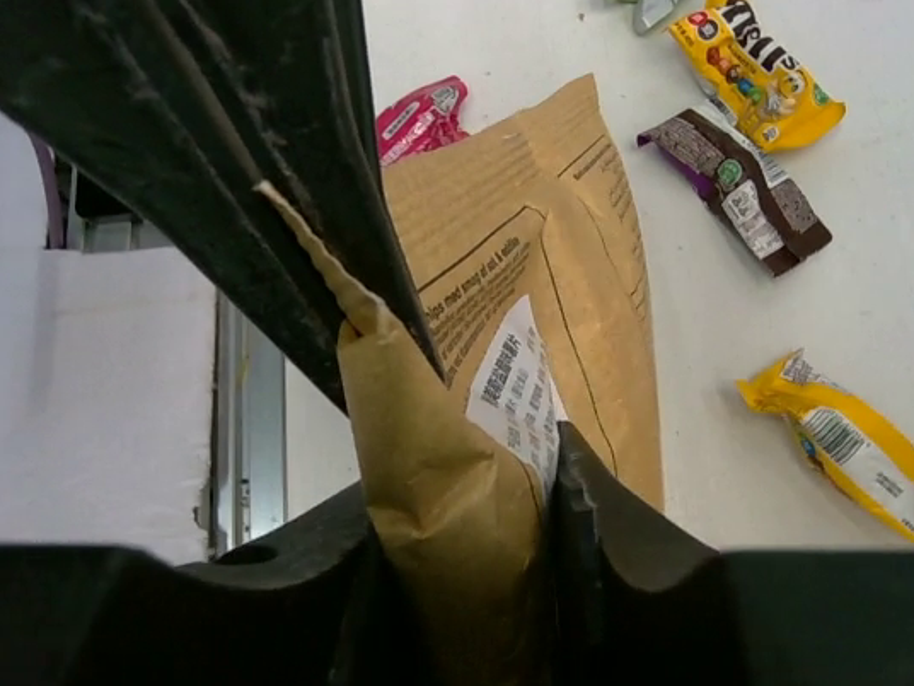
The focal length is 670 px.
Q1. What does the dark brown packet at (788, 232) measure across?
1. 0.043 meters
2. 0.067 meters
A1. 1

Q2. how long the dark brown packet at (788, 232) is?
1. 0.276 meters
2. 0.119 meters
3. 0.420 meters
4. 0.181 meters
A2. 2

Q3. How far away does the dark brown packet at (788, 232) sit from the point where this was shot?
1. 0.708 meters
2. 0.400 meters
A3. 2

